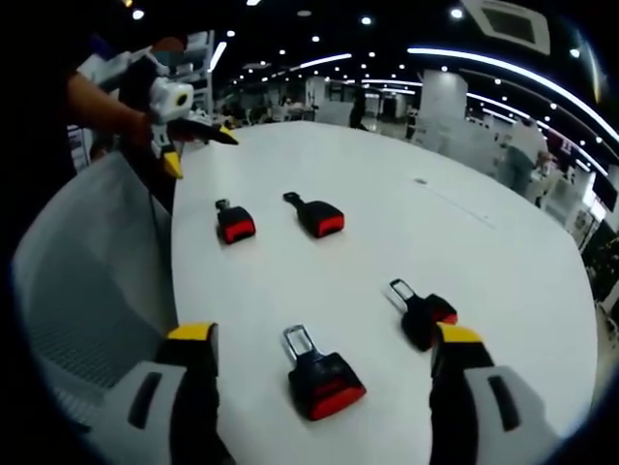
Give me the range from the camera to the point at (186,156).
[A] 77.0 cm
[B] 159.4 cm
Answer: A
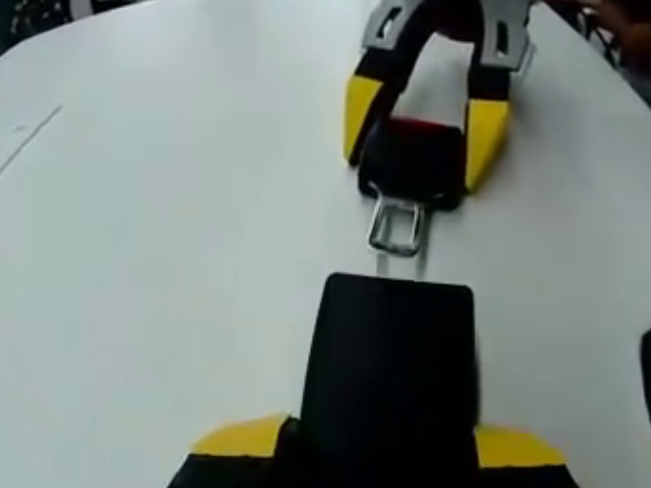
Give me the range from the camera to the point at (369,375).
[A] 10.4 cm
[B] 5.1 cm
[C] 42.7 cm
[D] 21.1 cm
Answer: A
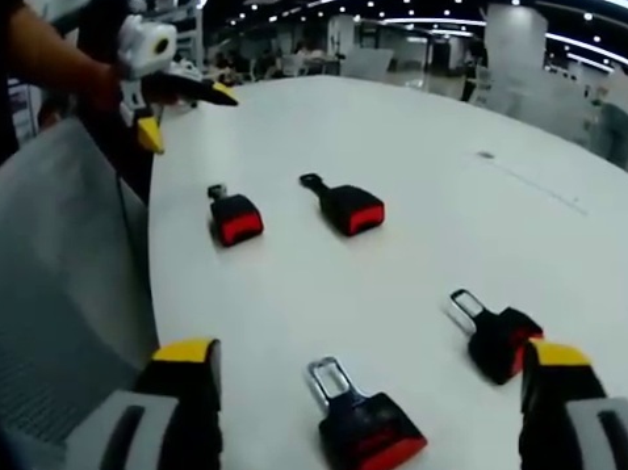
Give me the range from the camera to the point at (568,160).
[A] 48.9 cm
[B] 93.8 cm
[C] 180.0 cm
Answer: A
